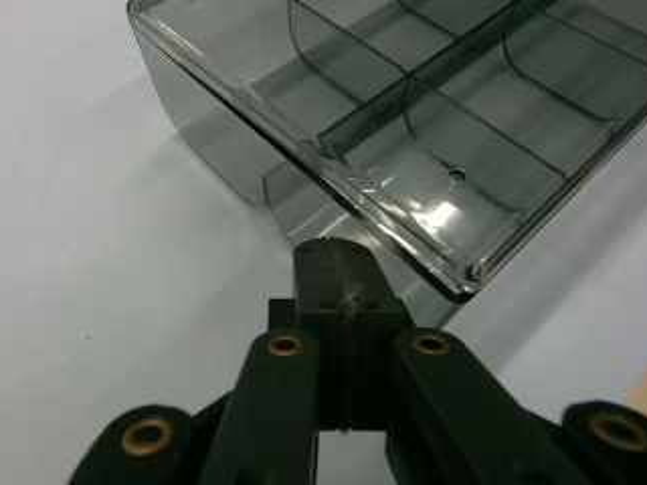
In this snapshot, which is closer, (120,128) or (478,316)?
(478,316)

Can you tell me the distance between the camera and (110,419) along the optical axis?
0.12 meters

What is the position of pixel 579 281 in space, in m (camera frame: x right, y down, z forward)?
(0.078, 0.012, 0.139)

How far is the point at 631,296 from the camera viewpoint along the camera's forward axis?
13.8 cm

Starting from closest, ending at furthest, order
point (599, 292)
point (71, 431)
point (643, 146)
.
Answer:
point (71, 431), point (599, 292), point (643, 146)

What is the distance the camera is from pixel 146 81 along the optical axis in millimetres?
183

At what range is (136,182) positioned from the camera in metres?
0.16

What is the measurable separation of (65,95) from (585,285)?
0.681 feet

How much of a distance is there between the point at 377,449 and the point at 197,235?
0.09 meters

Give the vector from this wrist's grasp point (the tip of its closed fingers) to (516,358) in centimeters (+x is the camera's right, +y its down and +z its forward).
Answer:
(5.2, 2.5, 1.3)

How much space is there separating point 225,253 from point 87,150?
0.07 meters

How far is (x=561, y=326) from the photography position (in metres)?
0.13

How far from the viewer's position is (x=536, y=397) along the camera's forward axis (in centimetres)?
12.2

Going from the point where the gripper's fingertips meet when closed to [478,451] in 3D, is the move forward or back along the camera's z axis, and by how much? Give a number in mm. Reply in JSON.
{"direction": "back", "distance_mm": 63}

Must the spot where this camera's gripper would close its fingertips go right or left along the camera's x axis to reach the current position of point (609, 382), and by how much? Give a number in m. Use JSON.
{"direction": "right", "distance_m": 0.076}

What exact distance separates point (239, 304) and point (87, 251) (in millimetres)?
56

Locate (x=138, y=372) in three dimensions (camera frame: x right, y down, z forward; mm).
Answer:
(-53, 37, 123)

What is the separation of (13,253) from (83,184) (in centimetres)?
3.3

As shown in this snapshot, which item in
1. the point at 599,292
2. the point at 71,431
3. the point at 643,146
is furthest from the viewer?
the point at 643,146

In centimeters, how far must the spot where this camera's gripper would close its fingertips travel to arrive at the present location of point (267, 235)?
3.6

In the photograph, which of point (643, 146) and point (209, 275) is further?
point (643, 146)

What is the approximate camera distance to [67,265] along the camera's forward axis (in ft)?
0.46

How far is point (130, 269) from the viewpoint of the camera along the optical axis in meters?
0.14

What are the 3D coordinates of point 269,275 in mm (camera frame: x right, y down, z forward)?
(-17, 11, 139)

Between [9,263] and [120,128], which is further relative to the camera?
[120,128]

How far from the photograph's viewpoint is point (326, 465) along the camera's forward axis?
4.37 inches

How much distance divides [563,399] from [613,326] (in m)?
0.03
